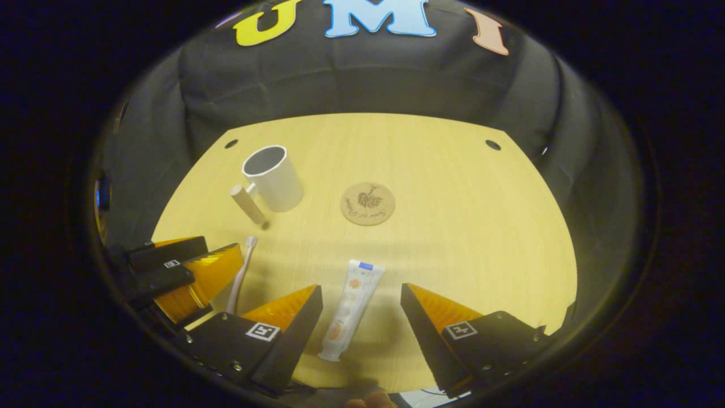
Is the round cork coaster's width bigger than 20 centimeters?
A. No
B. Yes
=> A
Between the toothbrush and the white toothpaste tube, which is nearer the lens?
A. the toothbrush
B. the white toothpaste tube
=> B
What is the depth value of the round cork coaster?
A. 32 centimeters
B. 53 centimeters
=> A
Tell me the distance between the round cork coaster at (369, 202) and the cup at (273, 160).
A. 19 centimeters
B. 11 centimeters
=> A
